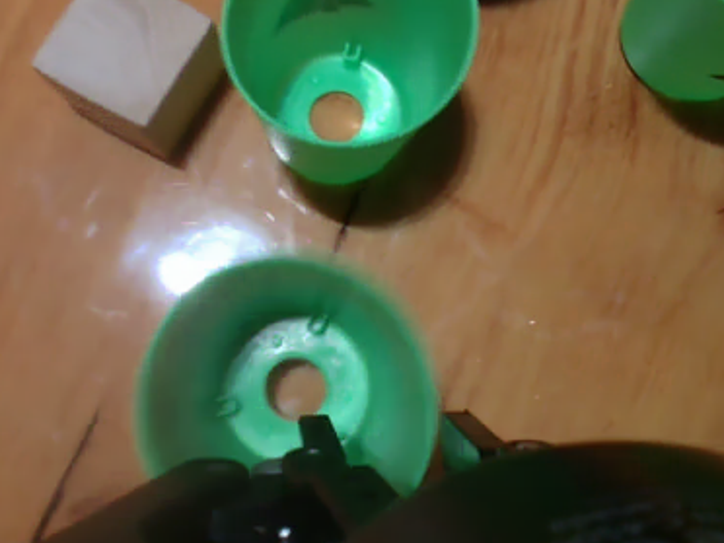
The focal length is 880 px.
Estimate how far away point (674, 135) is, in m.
0.34
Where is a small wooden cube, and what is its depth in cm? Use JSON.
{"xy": [131, 61], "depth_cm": 31.0}
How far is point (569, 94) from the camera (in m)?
0.35
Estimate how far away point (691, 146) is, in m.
0.34
